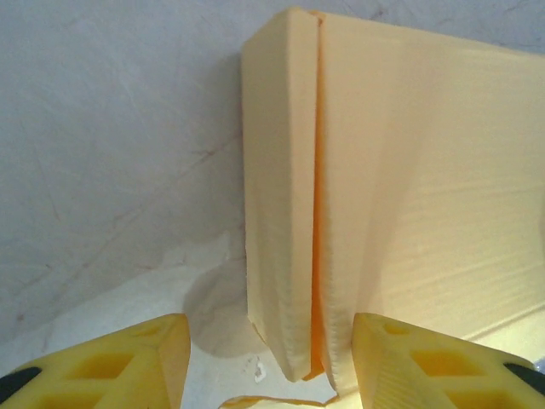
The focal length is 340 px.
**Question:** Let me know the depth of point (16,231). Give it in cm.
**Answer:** 9.5 centimetres from the camera.

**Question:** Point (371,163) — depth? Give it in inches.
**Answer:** About 3.5 inches from the camera.

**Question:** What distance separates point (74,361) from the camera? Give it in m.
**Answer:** The depth is 0.066 metres.

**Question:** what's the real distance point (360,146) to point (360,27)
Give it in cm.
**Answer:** About 2.9 centimetres, straight-line.

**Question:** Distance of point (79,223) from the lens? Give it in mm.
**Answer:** Close to 101 millimetres.

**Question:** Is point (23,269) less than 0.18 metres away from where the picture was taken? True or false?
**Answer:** true

